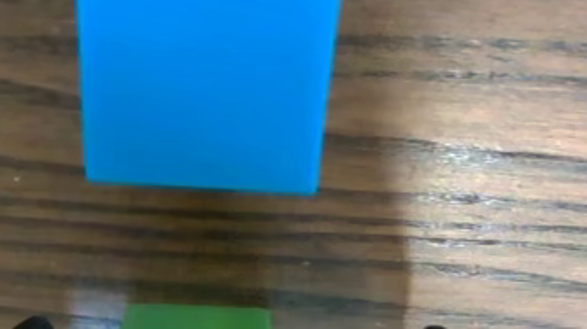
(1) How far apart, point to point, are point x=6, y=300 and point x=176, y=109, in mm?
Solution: 62
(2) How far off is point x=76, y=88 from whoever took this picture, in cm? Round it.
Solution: 8
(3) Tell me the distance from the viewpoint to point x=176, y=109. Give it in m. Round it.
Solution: 0.06
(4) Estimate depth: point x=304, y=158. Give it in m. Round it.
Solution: 0.06
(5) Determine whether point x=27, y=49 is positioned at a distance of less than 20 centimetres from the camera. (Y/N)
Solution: Y
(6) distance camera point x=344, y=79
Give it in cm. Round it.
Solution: 9
